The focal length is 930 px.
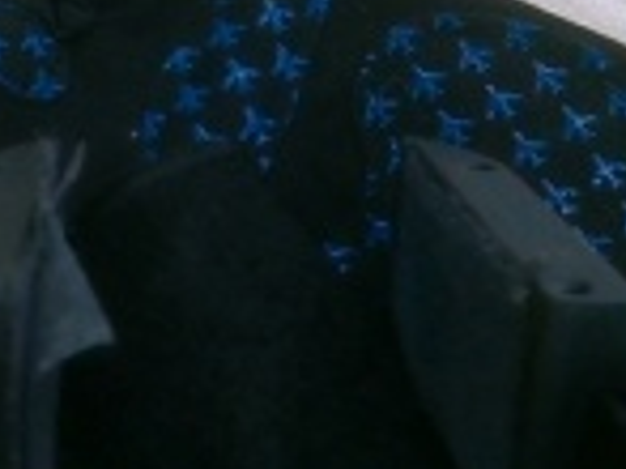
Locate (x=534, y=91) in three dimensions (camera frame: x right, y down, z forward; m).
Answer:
(0.023, -0.015, 0.103)

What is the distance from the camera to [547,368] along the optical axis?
7.3 centimetres

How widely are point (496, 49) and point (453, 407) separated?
0.133ft

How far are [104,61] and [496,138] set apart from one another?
4.3cm

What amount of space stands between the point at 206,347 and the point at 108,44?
0.037 meters

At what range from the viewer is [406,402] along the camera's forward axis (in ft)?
0.304

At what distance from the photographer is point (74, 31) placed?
0.102 m

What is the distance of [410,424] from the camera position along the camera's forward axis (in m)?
0.092

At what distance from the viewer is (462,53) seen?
10.3cm

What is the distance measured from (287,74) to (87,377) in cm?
3.9

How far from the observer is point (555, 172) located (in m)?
0.101

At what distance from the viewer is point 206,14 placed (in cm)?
10.3

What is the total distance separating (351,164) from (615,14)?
0.058 m

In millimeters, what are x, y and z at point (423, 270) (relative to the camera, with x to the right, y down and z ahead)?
(10, 3, 90)

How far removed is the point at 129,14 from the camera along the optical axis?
10.3 centimetres

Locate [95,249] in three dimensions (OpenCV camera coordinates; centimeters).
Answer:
(-2.2, 0.2, 9.1)

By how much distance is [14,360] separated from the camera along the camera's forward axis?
6.7 centimetres
